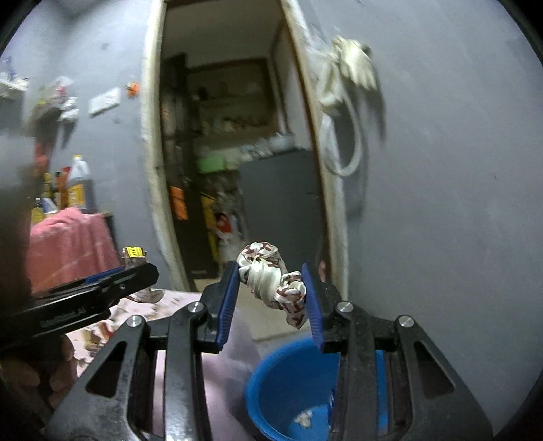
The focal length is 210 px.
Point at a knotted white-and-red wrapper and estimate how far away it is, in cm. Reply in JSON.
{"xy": [263, 268], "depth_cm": 11.5}
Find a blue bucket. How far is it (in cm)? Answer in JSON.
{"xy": [295, 380], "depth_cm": 36.1}
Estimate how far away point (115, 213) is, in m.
0.705
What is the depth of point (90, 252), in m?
0.503
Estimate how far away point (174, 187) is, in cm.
149.1
